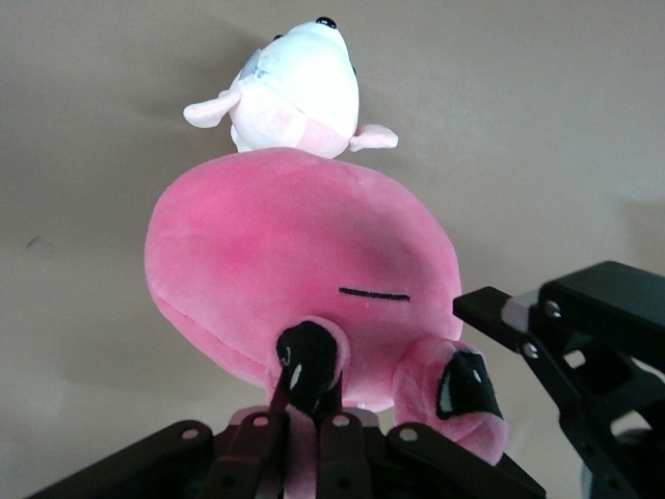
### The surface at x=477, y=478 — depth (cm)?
9.3 cm.

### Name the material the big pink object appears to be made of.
soft plush fabric

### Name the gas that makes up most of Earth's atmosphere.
nitrogen

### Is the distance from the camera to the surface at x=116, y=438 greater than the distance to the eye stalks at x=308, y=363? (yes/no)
Yes.

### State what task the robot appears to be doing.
gripping a stuffed toy

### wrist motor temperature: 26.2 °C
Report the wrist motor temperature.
26.2 °C

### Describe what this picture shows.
A black gripper holds part of a pink plush toy with dark eyes, with a smaller white and pale pink plush beyond it against a plain beige surface.

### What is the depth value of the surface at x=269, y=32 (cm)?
41.3 cm.

